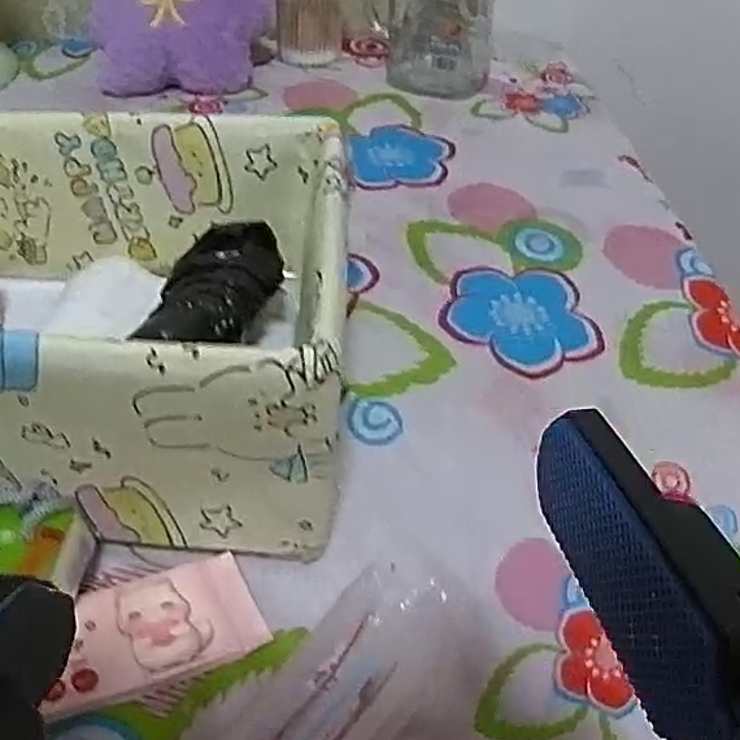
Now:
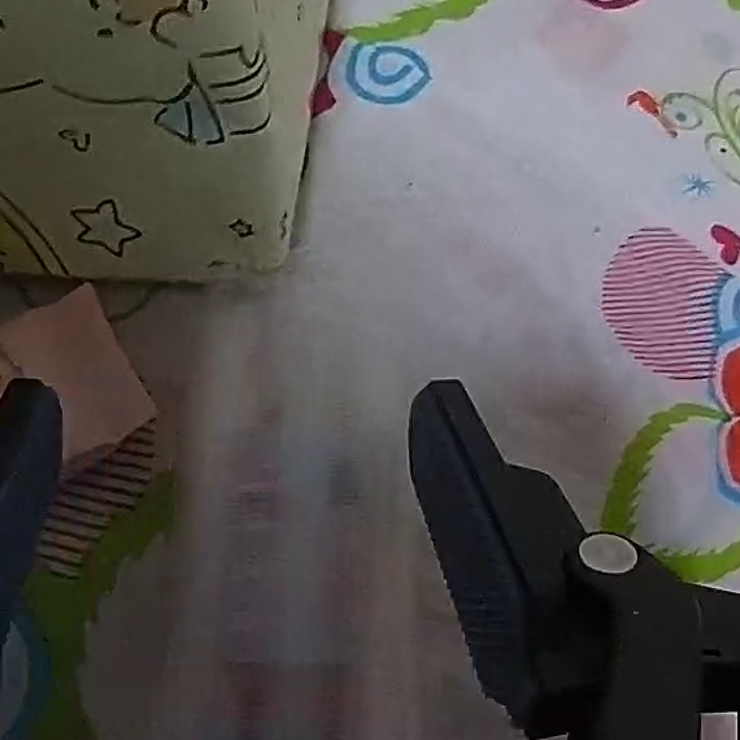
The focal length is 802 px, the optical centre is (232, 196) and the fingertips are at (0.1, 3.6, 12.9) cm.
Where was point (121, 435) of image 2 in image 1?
[244, 647]
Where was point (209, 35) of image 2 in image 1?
[313, 433]
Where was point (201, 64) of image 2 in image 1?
[306, 445]
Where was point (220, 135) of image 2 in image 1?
[305, 478]
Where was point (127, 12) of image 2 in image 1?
[273, 420]
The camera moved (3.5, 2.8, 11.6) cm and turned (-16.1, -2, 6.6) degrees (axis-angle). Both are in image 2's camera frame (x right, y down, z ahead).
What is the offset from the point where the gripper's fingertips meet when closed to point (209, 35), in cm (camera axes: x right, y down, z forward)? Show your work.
Match in image 1: (313, 433)
Lens distortion: too large to triangulate
Depth: about 12.0 cm
Right of the camera = (x - centre x) * depth / focal length = (209 - 232) * 12.0 / 802 = -0.3 cm
Down from the camera = (y - centre y) * depth / focal length = (35 - 196) * 12.0 / 802 = -2.4 cm
From the fingertips = (right, down, depth) - fingertips = (-0.3, -2.4, 12.0) - (0.1, 3.6, 12.9) = (-0.4, -6.0, -0.9) cm
If I closed now, would that point be between the fingertips? no
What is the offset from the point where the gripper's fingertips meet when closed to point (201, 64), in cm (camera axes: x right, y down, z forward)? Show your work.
Match in image 1: (306, 445)
Lens distortion: too large to triangulate
Depth: about 12.4 cm
Right of the camera = (x - centre x) * depth / focal length = (201 - 232) * 12.4 / 802 = -0.5 cm
Down from the camera = (y - centre y) * depth / focal length = (64 - 196) * 12.4 / 802 = -2.0 cm
From the fingertips = (right, down, depth) - fingertips = (-0.5, -2.0, 12.4) - (0.1, 3.6, 12.9) = (-0.6, -5.6, -0.5) cm
If I closed now, would that point be between the fingertips? no
